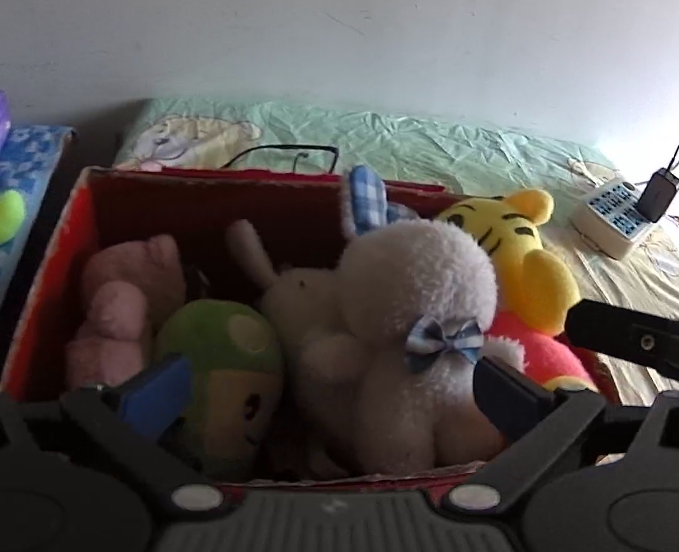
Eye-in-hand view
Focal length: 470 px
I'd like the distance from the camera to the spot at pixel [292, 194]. I'd estimate 29.2 cm.
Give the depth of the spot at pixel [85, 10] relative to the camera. I'd estimate 49.7 cm.
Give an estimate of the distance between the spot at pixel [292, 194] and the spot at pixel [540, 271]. About 15.5 cm apart.
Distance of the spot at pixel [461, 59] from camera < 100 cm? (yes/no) yes
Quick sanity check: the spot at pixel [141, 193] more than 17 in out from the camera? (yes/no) no
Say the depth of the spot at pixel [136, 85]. Roughly 59.2 cm from the viewpoint.
